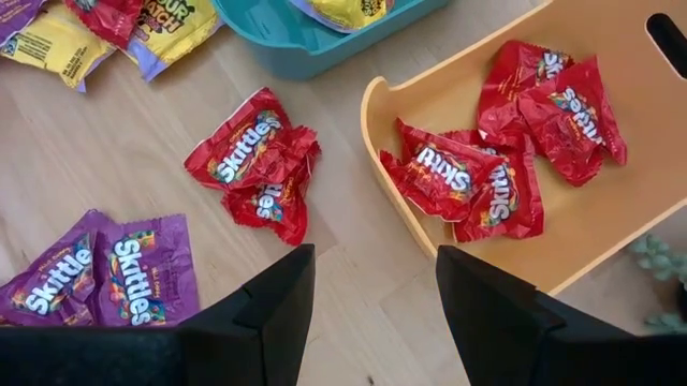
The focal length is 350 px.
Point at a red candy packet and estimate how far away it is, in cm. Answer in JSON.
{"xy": [564, 107], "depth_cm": 24.2}
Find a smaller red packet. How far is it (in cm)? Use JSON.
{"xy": [265, 205], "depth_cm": 23.4}
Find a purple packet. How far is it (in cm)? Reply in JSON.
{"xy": [146, 290], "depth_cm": 23.2}
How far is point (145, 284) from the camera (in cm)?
23.2
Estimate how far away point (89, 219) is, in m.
0.24
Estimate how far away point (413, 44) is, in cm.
27.0
